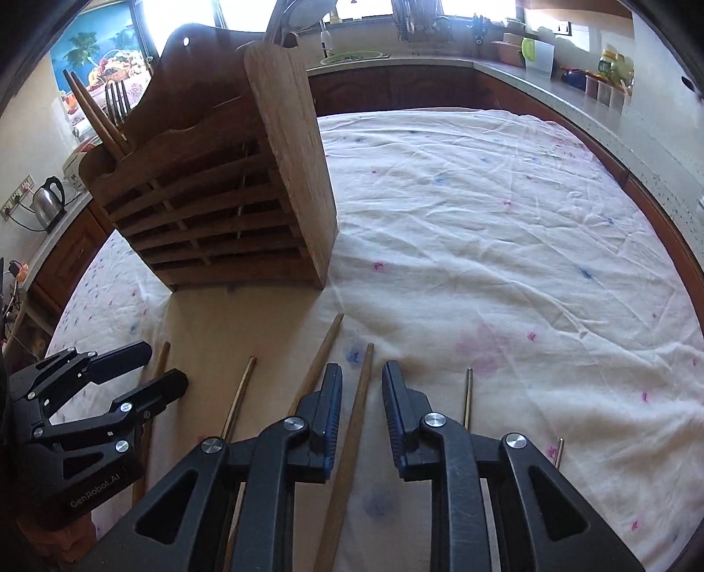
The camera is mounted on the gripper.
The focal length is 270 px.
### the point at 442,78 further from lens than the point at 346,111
Nope.

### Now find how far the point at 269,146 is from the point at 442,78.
Approx. 1148 millimetres.

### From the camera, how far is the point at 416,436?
Approx. 70 millimetres.

